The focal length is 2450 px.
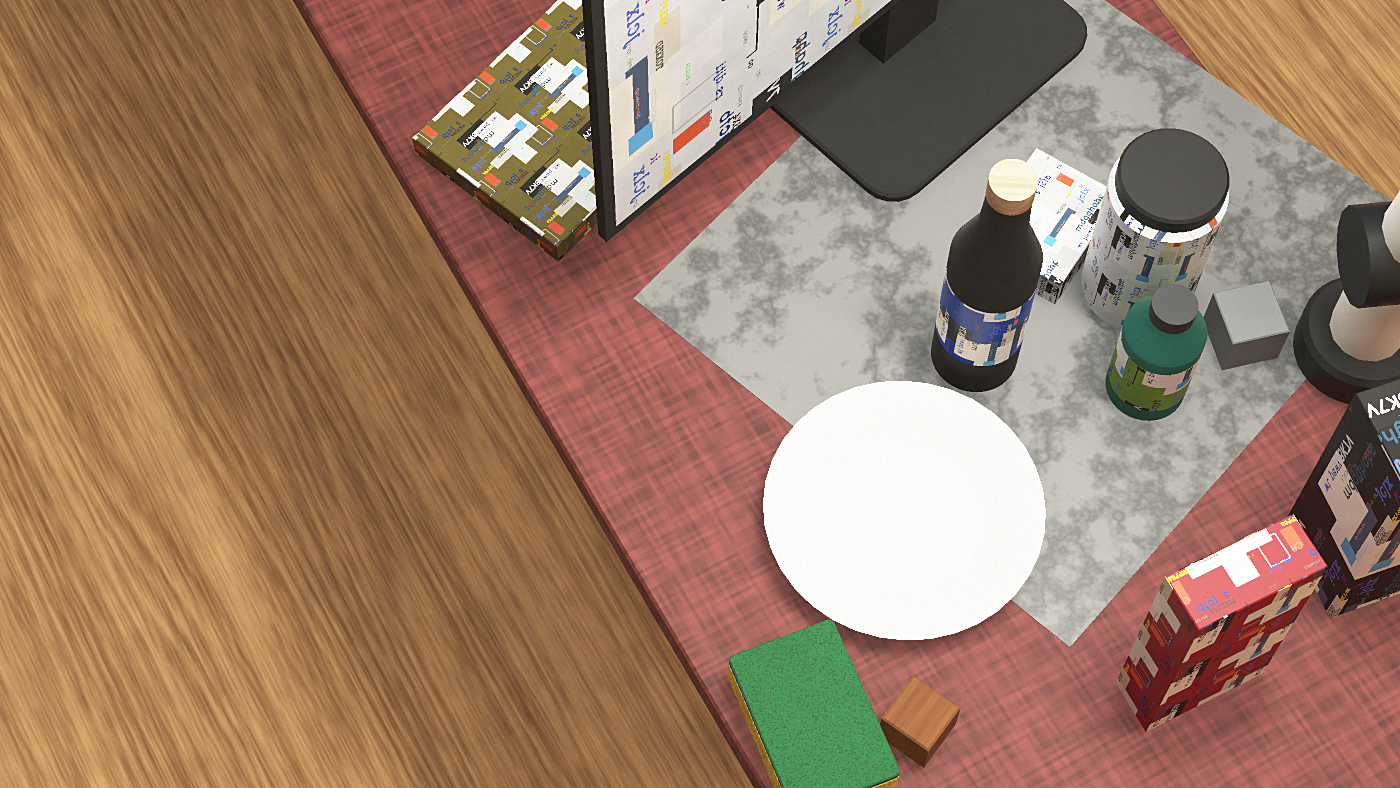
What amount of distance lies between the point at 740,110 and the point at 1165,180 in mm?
282

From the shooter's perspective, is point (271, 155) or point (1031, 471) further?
point (271, 155)

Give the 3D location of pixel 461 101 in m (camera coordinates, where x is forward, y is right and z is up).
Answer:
(1.757, -0.171, 0.210)

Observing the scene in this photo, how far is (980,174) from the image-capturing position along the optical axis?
175.7 centimetres

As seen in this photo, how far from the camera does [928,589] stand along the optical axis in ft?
5.287

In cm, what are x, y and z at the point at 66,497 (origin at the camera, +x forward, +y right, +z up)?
(238.6, -61.7, -10.1)

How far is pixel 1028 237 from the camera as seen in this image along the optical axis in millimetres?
1534

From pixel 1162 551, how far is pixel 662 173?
16.37 inches

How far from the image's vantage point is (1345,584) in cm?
156.4

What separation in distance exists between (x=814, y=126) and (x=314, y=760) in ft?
2.809

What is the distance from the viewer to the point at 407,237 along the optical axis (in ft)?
8.251

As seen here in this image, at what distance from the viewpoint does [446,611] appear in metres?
2.335

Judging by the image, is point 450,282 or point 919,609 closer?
point 919,609

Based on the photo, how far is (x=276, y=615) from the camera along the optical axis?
2.332 meters

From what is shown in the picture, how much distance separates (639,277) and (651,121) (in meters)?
0.204

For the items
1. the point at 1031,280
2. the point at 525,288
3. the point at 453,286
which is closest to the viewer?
the point at 1031,280

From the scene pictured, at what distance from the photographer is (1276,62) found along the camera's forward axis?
261.2cm
